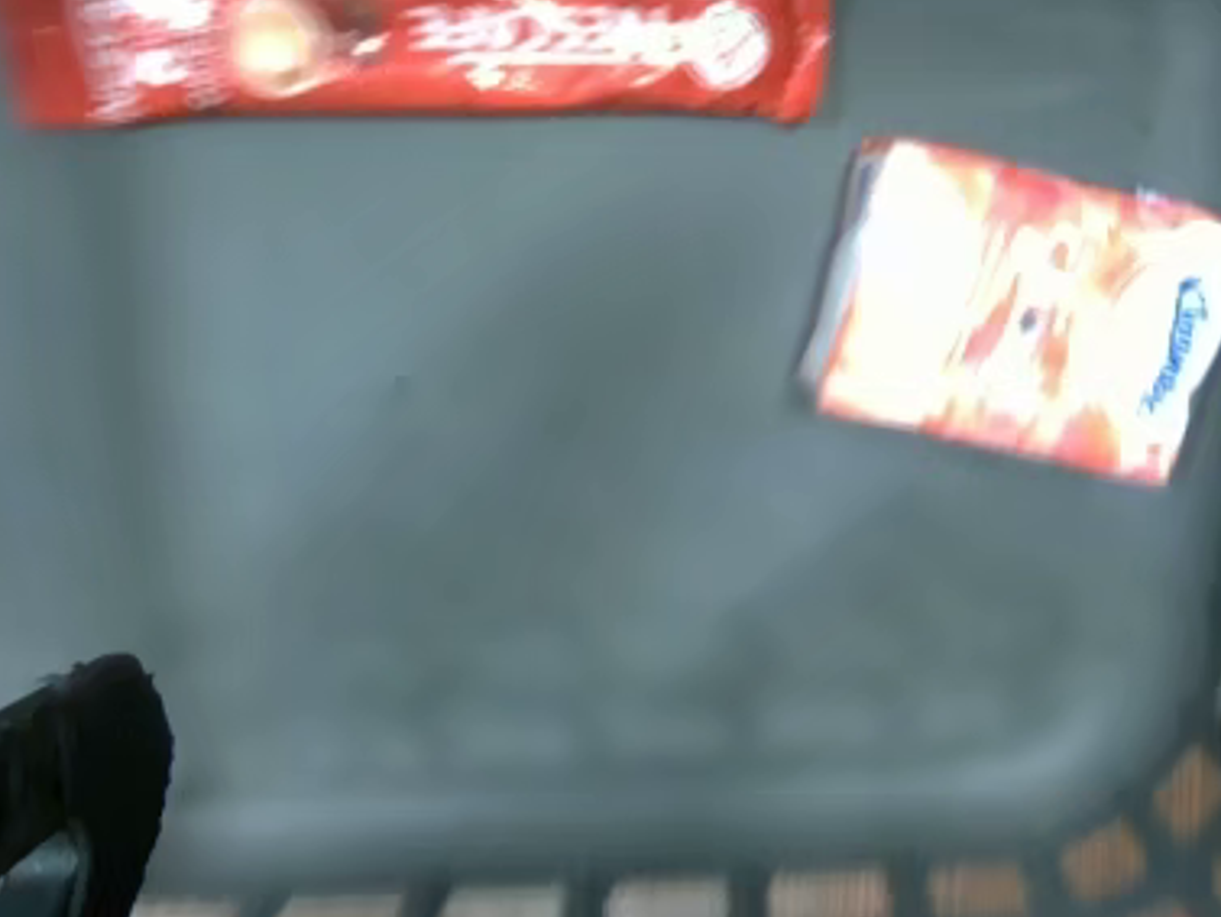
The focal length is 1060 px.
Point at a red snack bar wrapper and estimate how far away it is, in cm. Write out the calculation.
Pixel: (147, 34)
Opposite edges: (1, 32), (830, 32)
Size in pixels = 830 - 1 = 829 px
Actual size ≈ 16.0 cm
Depth = focal length · actual size / size in pixels = 1060 · 16.0 / 829 = 20.5 cm
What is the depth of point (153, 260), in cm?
21.4
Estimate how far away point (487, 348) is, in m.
0.222
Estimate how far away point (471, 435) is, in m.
0.226
